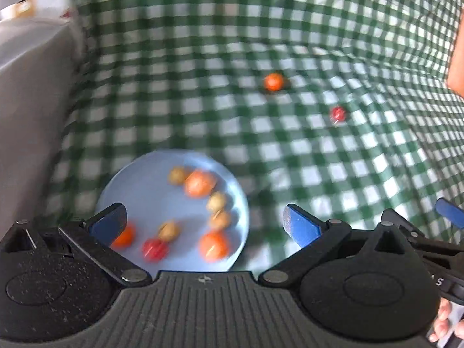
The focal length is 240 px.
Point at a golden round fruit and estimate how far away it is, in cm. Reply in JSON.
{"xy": [169, 231], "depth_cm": 27.9}
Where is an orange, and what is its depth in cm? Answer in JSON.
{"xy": [214, 244], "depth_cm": 26.7}
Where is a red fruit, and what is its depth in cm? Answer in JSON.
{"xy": [154, 250], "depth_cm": 26.2}
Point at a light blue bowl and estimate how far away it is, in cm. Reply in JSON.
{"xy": [151, 200], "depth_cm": 31.7}
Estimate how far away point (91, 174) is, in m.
0.333
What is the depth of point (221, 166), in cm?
33.7
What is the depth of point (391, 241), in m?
0.071
